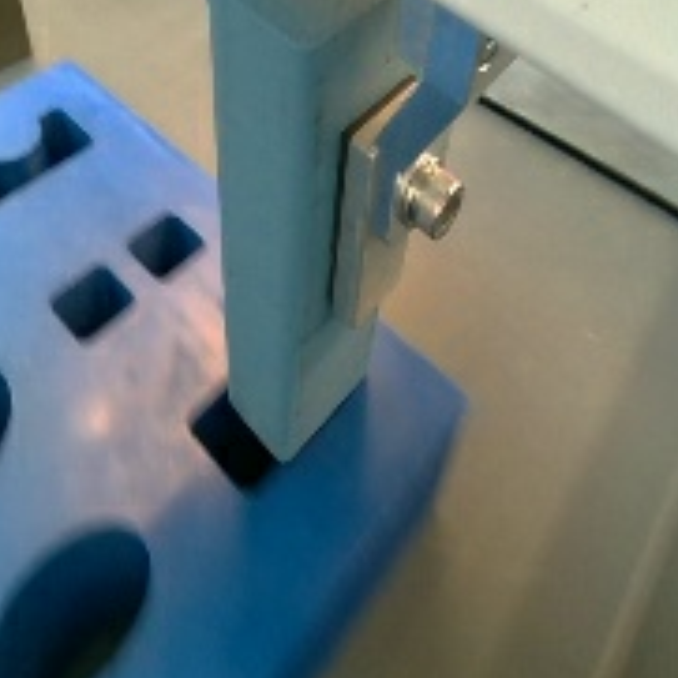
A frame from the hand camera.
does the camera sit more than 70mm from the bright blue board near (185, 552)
yes
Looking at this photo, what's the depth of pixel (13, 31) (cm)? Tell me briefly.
The estimated depth of pixel (13, 31) from the camera is 35.7cm.
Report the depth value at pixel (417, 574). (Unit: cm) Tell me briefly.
Pixel (417, 574) is at a depth of 21.3cm.
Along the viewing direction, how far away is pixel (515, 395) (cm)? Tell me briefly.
The distance between the lens and pixel (515, 395) is 26.2cm.
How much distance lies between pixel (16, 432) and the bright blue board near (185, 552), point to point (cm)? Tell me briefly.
The real-world distance between pixel (16, 432) and the bright blue board near (185, 552) is approximately 6.0cm.
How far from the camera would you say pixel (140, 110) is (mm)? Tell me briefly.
The distance from the camera to pixel (140, 110) is 349mm.
